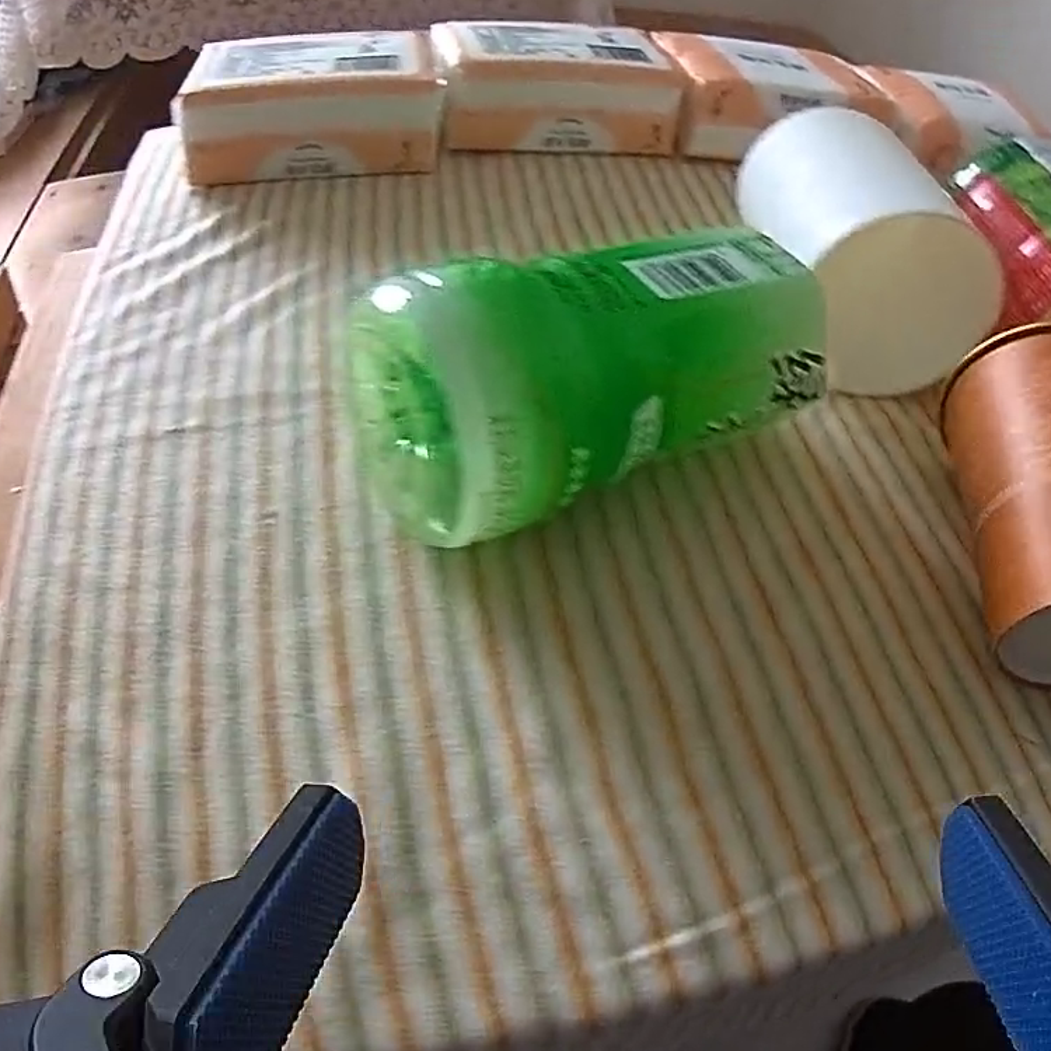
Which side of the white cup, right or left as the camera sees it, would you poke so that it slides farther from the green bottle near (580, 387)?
Left
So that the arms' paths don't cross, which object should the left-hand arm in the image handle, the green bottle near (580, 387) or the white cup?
The green bottle
